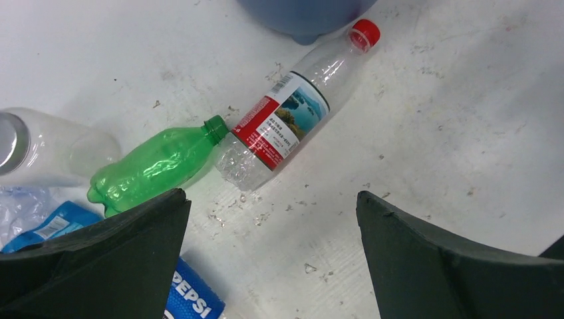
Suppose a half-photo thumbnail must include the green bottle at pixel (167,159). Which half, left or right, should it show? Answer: Left.
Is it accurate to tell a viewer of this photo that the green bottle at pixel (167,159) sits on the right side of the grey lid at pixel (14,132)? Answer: Yes.
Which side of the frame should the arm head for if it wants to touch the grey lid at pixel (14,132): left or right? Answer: Left.
